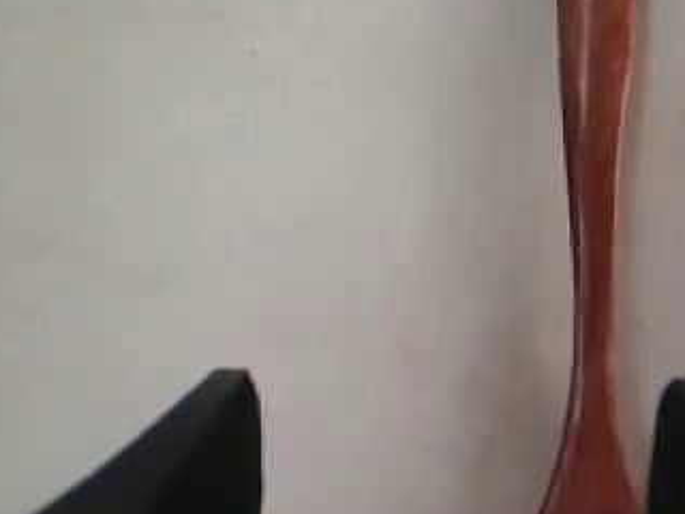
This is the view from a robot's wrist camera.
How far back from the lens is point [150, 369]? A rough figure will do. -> 9 inches.
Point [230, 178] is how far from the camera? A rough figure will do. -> 8 inches.
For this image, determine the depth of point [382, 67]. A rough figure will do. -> 8 inches.
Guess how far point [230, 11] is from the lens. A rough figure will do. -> 8 inches.
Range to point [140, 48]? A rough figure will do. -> 8 inches.
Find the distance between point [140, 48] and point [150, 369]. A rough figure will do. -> 3 inches.
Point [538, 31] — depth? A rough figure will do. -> 8 inches.
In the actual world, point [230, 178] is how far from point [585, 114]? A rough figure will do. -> 3 inches.
